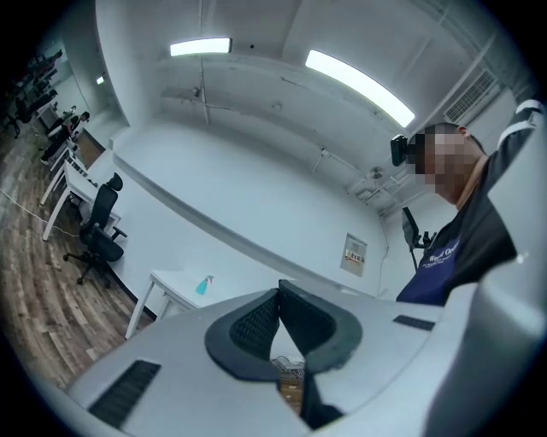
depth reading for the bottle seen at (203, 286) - 3ft
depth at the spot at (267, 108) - 6ft
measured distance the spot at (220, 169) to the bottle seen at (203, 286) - 5ft
